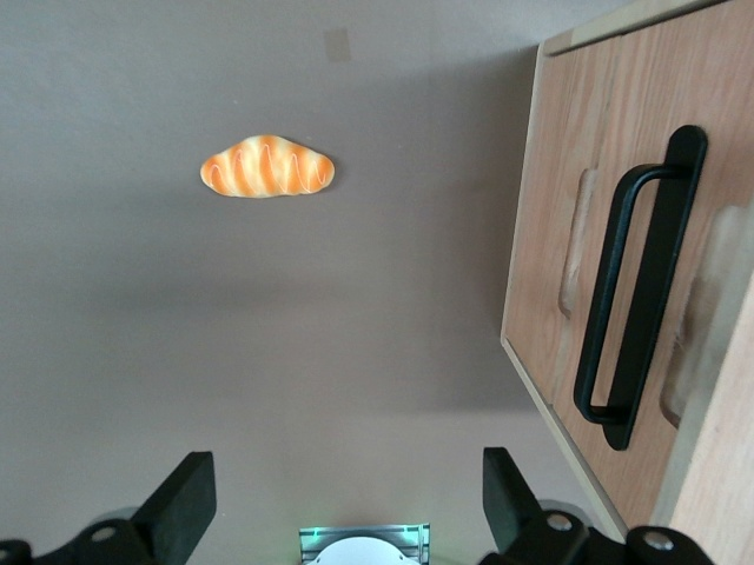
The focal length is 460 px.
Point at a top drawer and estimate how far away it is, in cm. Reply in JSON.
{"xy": [613, 236], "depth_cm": 26.0}
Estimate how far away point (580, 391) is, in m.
0.295
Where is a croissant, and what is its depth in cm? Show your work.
Pixel: (268, 167)
Opposite edges: (202, 165), (333, 165)
Size in the image = 333 - 202 = 131 px
Actual size ~ 13.5 cm
Depth = focal length * actual size / size in the image = 460 * 13.5 / 131 = 47.4 cm
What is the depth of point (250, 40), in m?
0.452
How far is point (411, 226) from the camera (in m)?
0.520
